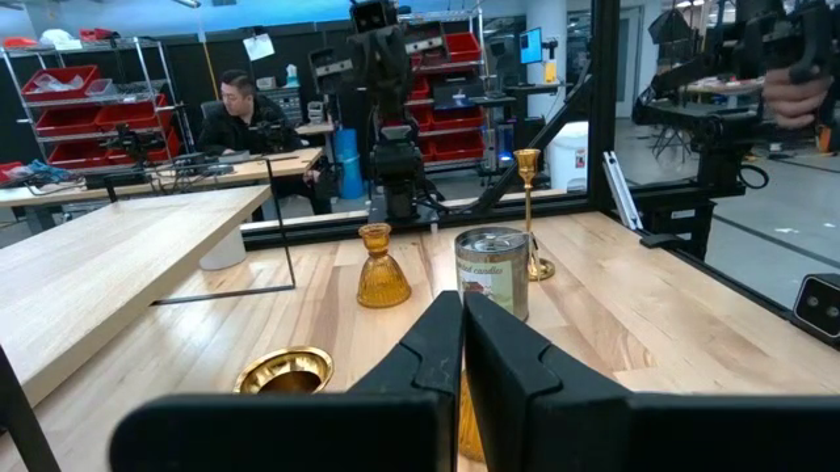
1. Would you say the amber-orange bell-shaped candle stick holder seen at (383,283) is left or right of the gripper?
left
